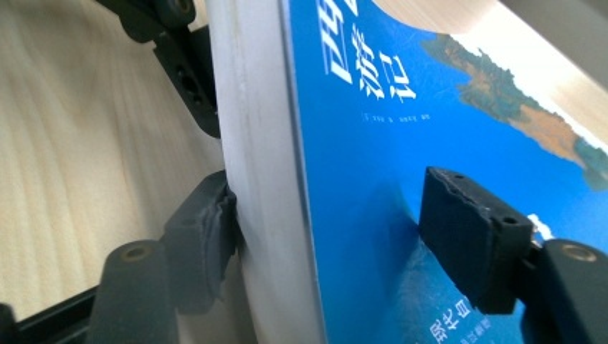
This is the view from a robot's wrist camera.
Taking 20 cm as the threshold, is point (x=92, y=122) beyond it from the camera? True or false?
False.
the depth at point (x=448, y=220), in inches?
3.4 in.
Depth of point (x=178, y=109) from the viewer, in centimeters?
14.4 cm.
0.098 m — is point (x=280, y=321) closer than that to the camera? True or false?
True.
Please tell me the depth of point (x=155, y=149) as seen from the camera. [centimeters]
12.9 cm.
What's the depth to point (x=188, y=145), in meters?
0.135 m.
